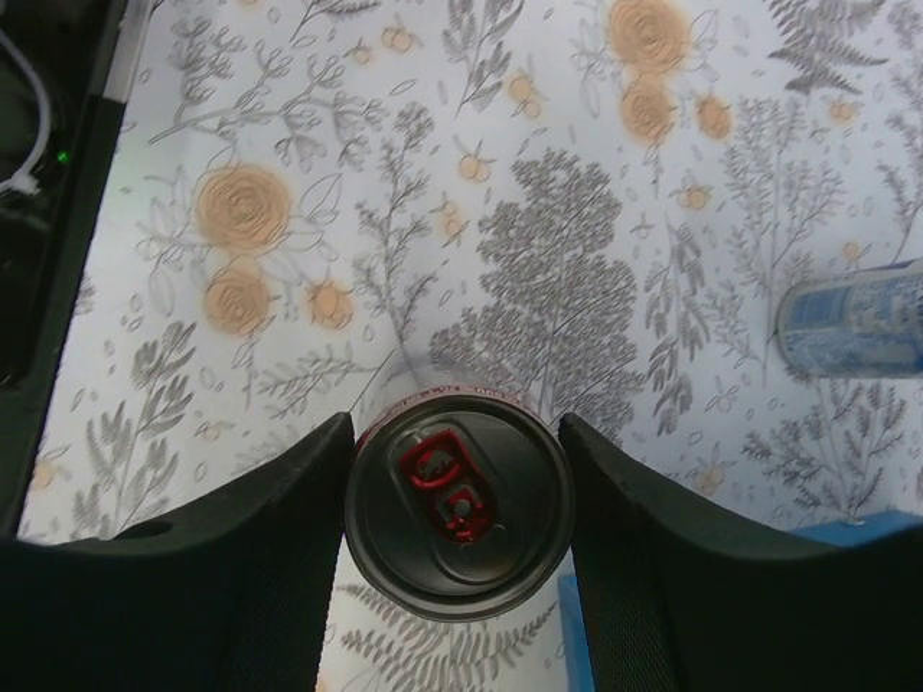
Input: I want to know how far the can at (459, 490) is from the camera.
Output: I'd say 12.4 centimetres.
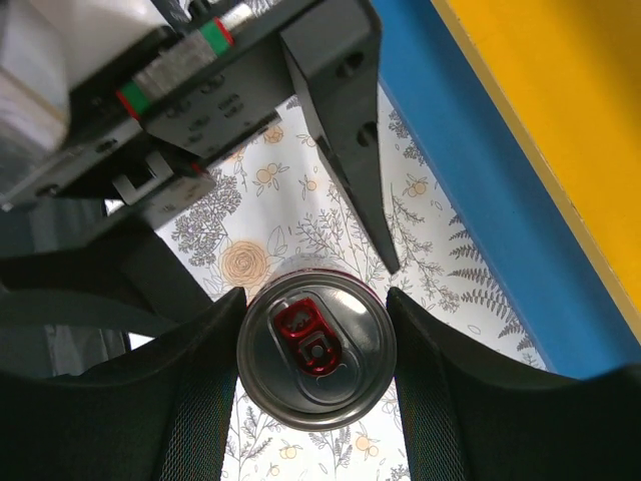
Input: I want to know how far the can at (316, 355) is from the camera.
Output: I'd say 12.4 centimetres.
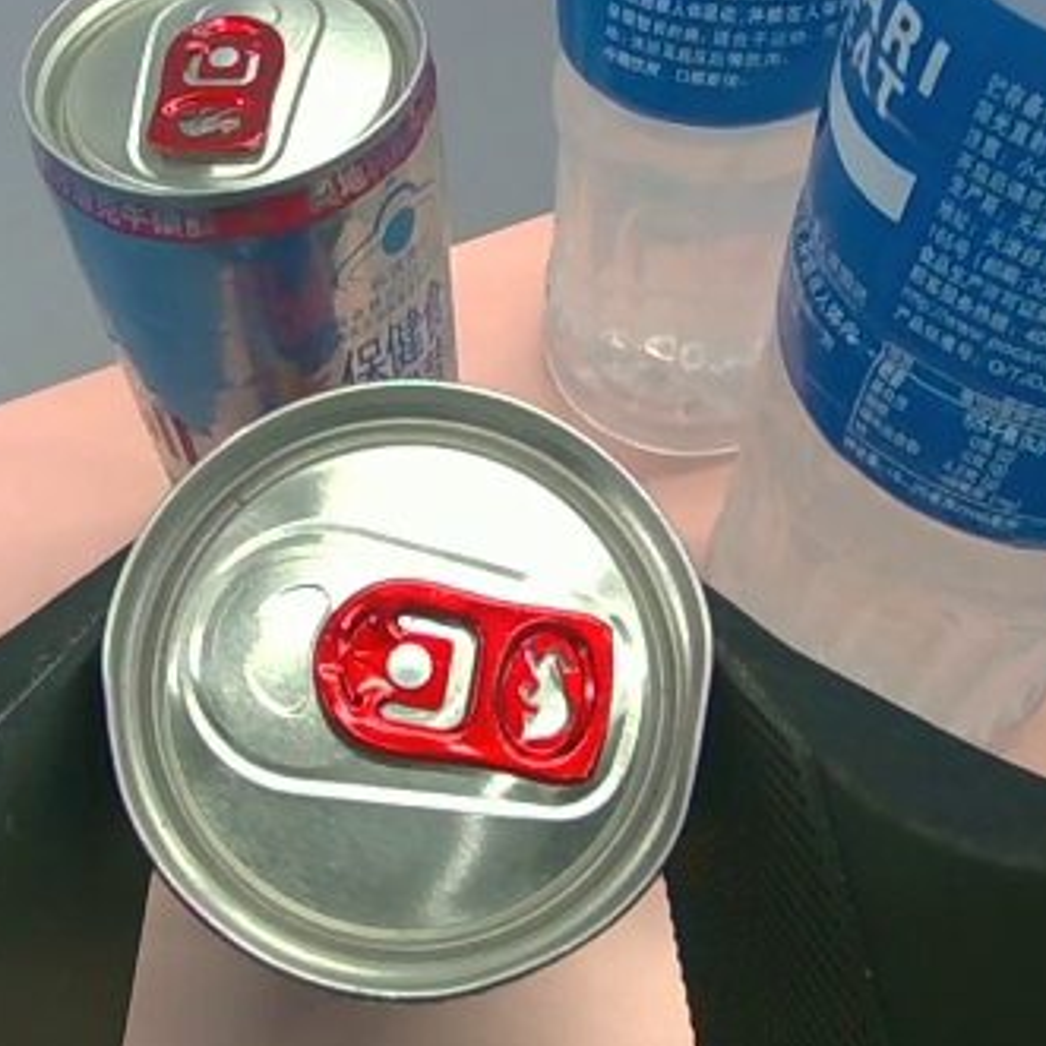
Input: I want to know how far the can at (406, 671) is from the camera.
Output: I'd say 10.4 centimetres.
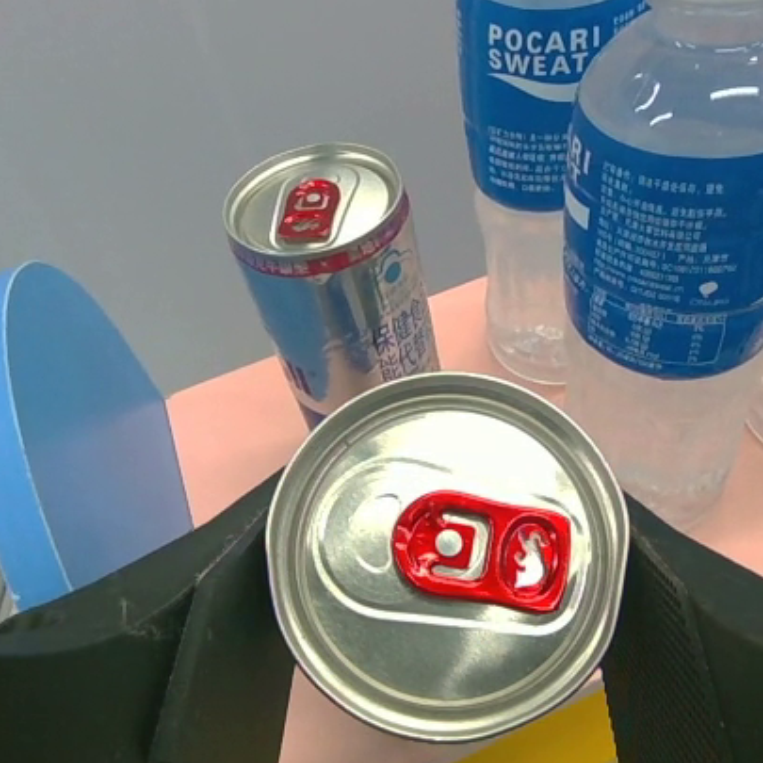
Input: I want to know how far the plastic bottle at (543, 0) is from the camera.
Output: I'd say 20.5 centimetres.
